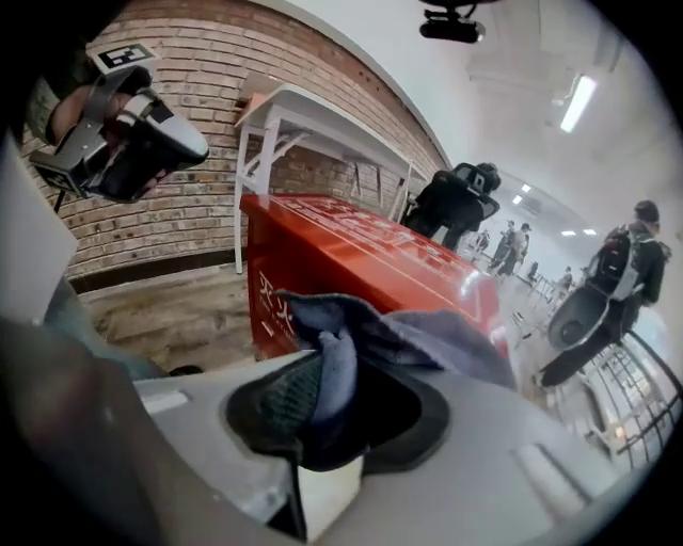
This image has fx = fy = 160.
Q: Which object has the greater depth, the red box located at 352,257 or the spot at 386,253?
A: My answer is the spot at 386,253.
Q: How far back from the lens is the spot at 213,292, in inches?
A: 26.7 inches from the camera.
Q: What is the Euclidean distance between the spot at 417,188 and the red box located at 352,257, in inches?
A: Around 88.4 inches, point to point.
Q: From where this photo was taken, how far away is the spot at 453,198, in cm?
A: Maybe 93.3 centimeters.
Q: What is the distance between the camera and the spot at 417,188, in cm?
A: 184.0 centimeters from the camera.
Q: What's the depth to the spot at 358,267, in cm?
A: It's roughly 11.6 centimeters from the lens.
